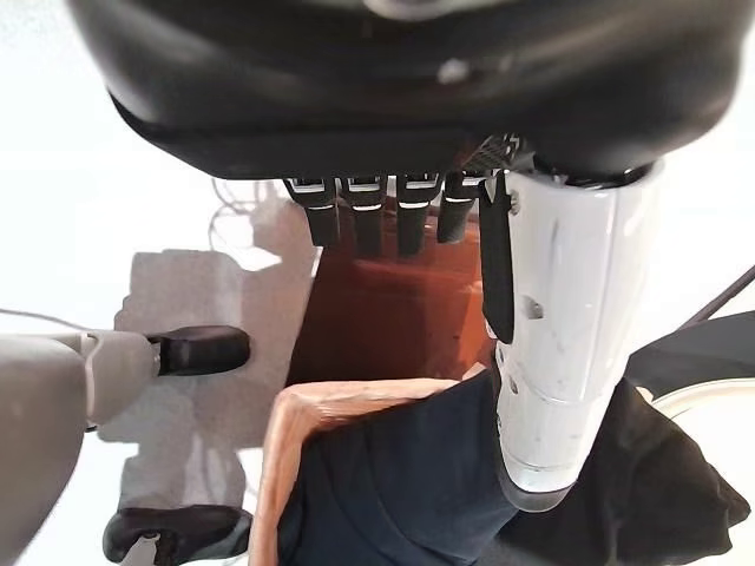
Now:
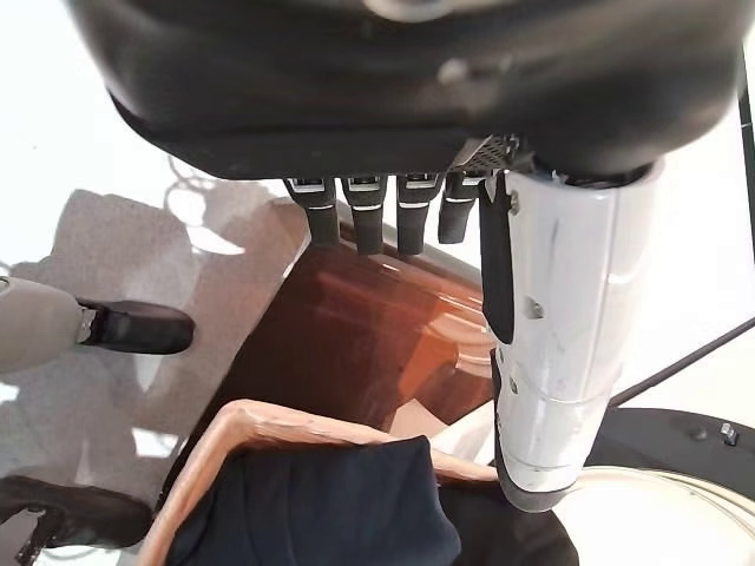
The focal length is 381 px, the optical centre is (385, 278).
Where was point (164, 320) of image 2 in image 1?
[219, 338]
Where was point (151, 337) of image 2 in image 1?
[213, 357]
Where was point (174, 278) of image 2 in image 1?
[219, 298]
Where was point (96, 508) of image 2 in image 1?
[204, 523]
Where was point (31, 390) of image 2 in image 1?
[121, 429]
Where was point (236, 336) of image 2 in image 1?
[290, 339]
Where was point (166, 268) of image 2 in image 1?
[210, 289]
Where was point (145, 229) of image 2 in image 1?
[182, 258]
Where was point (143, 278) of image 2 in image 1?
[192, 304]
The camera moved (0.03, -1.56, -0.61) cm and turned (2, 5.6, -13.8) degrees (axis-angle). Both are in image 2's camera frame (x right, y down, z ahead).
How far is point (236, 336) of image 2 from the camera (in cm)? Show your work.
Match in image 1: (290, 339)
Lens distortion: small
With the camera's turn undone = (290, 339) rotated by (-2, -5.6, 13.8) degrees = (235, 325)
Disparity in y = 325 - 336 = -11 px
Pixels from centre = 325 - 278 = 47 px
Depth = (focal length * move down - pixels from centre * move ahead) / disparity = (381 * (-1.56) - 47 * (-0.61)) / (-11) = (-594.36 - (-28.67)) / (-11) = -565.69 / (-11) = 51.4 cm
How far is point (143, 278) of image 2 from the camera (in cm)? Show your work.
Match in image 1: (192, 304)
Lens distortion: small
With the camera's turn undone = (192, 304) rotated by (-2, -5.6, 13.8) degrees = (140, 265)
Disparity in y = 265 - 278 = -13 px
Pixels from centre = 265 - 278 = -13 px
Depth = (focal length * move down - pixels from centre * move ahead) / disparity = (381 * (-1.56) - (-13) * (-0.61)) / (-13) = (-594.36 - 7.93) / (-13) = -602.29 / (-13) = 46.3 cm
